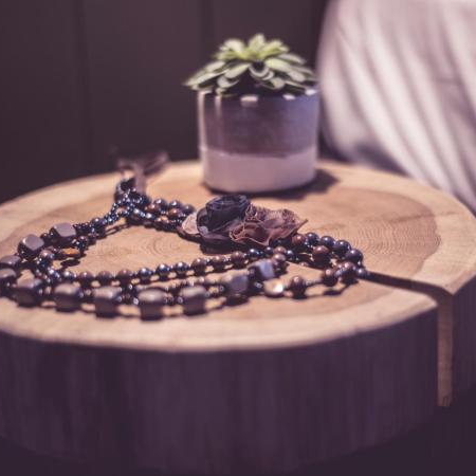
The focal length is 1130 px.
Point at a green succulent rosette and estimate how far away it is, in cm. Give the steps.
Position in the image: (254, 69)
Edges: (185, 81), (312, 70)
Span in pixels = √((312 − 185)² + (81 − 70)²) = 127 px
Physical span ≈ 10.4 cm
Depth = focal length × physical span ÷ span in pixels = 1130 × 10.4 ÷ 127 = 92.5 cm
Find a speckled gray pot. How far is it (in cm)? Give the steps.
Position in the image: (258, 141)
Edges: (199, 144), (316, 138)
Span in pixels = √((316 − 199)² + (144 − 138)²) = 117 px
Physical span ≈ 9.7 cm
Depth = focal length × physical span ÷ span in pixels = 1130 × 9.7 ÷ 117 = 93.7 cm
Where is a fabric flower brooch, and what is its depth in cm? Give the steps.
Position in the image: (240, 222)
Edges: (183, 221), (304, 223)
Span in pixels = √((304 − 183)² + (223 − 221)²) = 121 px
Physical span ≈ 8.8 cm
Depth = focal length × physical span ÷ span in pixels = 1130 × 8.8 ÷ 121 = 82.2 cm
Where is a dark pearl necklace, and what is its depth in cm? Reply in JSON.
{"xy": [164, 275], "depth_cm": 78.6}
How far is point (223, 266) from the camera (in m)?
0.798
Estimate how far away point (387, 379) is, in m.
0.711
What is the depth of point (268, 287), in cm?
74.8
